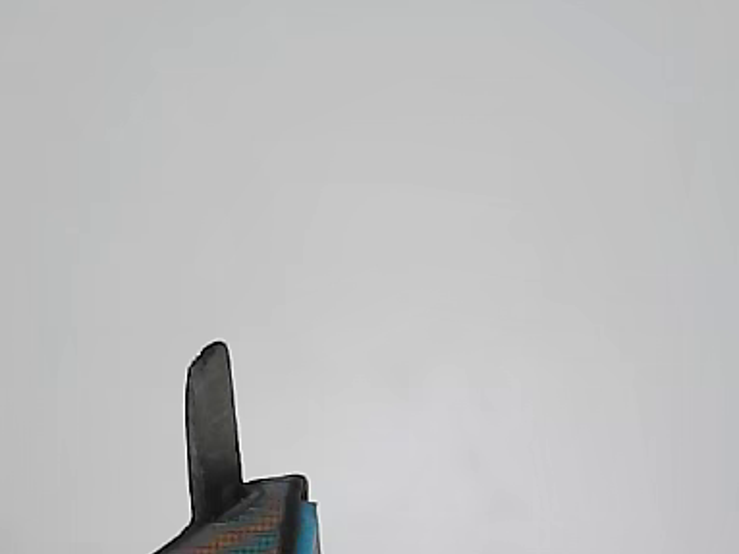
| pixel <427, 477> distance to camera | 11.4 inches |
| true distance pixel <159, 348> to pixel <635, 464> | 4.4 inches |
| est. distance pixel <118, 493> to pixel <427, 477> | 2.7 inches |
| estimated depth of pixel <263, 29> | 13.4 inches |
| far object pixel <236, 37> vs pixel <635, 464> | Pixel <236, 37> |
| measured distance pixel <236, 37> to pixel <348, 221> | 2.4 inches |
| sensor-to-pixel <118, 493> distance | 11.5 inches |
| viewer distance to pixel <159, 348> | 12.0 inches |
